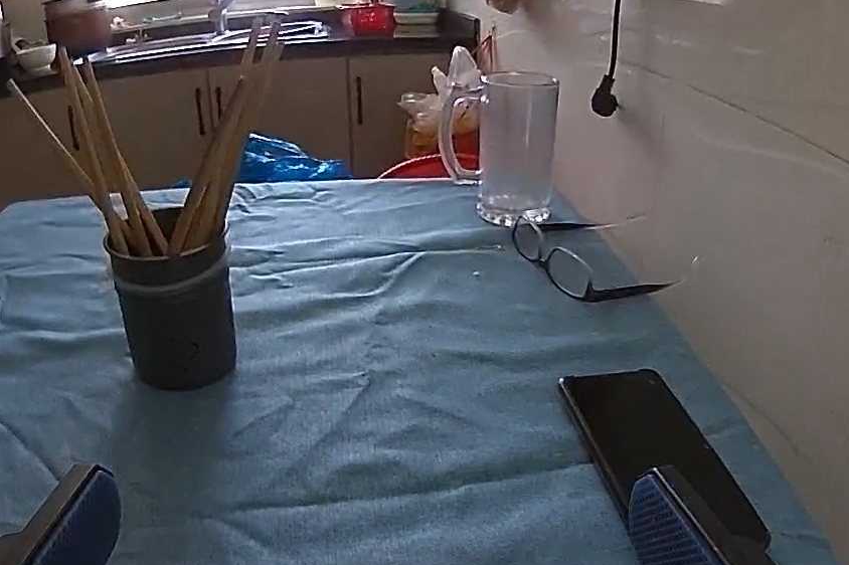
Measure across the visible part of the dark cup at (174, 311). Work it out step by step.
Real size ~ 7.2 cm
Edge pixels: (122, 317), (232, 306)
Size in pixels = sqrt((232 - 122)**2 + (317 - 306)**2) = 111 px
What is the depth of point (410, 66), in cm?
154.4
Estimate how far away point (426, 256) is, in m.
0.564
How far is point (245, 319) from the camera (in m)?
0.474
